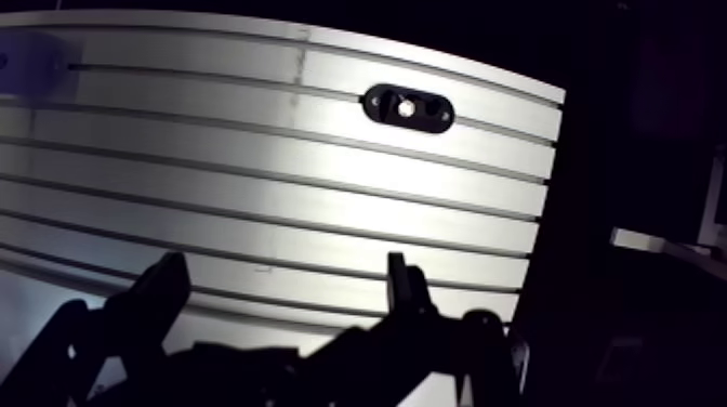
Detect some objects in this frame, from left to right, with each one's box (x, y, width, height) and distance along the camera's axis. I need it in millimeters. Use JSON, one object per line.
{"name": "purple plastic block", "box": [0, 30, 67, 69], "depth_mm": 336}
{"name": "white metal bar", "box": [0, 10, 565, 93], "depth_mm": 443}
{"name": "white metal bar", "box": [0, 150, 538, 98], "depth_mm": 462}
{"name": "white metal bar", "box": [0, 216, 517, 111], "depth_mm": 495}
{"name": "white metal bar", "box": [32, 110, 514, 105], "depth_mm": 448}
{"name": "white metal bar", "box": [52, 30, 508, 110], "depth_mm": 421}
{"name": "white metal bar", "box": [62, 71, 491, 107], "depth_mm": 423}

